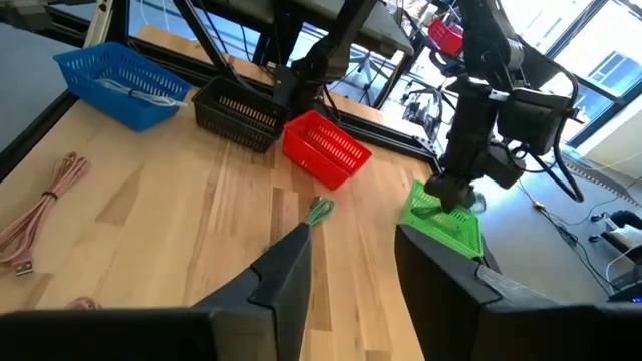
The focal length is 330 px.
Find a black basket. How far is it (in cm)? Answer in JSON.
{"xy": [222, 98], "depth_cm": 62.8}
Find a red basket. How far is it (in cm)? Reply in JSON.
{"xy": [317, 153], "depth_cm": 57.5}
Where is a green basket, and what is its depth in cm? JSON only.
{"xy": [462, 224], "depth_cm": 65.8}
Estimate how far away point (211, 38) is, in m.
0.598
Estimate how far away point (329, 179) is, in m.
0.596
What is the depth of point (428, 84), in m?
3.468
